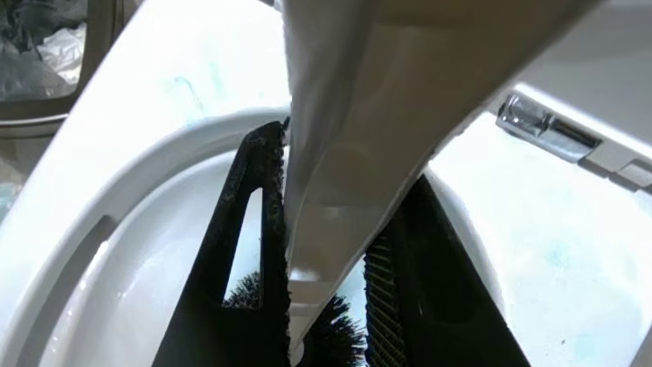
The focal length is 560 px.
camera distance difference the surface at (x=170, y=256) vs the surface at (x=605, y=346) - 0.105 m
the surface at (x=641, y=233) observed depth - 0.376 m
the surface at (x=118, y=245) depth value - 0.413 m
